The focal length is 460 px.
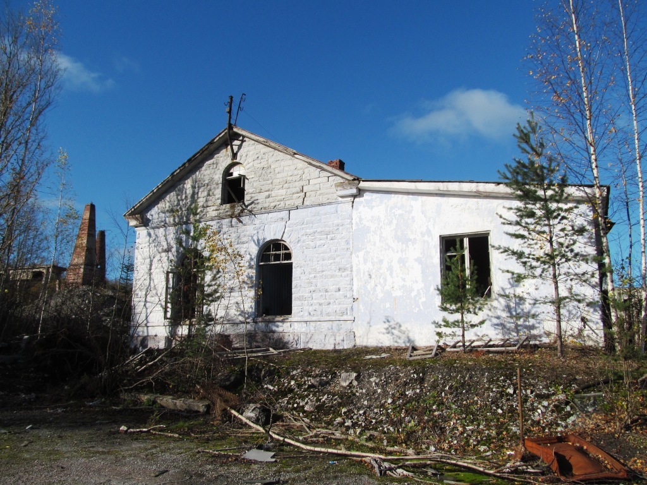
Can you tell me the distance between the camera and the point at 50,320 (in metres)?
13.3

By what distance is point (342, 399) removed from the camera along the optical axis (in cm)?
798

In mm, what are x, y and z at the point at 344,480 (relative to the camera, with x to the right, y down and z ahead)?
(221, 2571, 4930)

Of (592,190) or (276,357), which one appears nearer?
(592,190)

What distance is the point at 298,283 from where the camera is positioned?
1197cm

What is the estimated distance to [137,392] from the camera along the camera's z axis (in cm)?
980

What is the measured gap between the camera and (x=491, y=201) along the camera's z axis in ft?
32.5

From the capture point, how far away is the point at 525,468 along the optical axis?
5.05 meters

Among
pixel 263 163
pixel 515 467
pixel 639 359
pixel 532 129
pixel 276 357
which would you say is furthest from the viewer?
pixel 263 163

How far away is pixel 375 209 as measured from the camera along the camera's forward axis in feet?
37.2

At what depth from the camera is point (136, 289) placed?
47.6 feet

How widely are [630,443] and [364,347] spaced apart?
19.7 feet

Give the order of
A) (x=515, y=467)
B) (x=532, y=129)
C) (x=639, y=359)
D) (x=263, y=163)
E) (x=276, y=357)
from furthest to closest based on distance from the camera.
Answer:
(x=263, y=163) → (x=276, y=357) → (x=532, y=129) → (x=639, y=359) → (x=515, y=467)

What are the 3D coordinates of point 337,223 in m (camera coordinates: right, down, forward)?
(0.35, -0.48, 11.79)

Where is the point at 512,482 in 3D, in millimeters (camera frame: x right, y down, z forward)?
(1999, 2548, 4848)

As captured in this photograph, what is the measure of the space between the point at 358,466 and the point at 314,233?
7.19 m

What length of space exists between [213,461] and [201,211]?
940 centimetres

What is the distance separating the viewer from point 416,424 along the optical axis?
6727mm

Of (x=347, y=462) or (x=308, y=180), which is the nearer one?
(x=347, y=462)

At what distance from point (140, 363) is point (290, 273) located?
555 cm

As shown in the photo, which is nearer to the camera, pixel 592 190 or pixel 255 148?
pixel 592 190

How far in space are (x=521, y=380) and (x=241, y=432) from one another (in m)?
4.46

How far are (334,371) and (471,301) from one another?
306cm
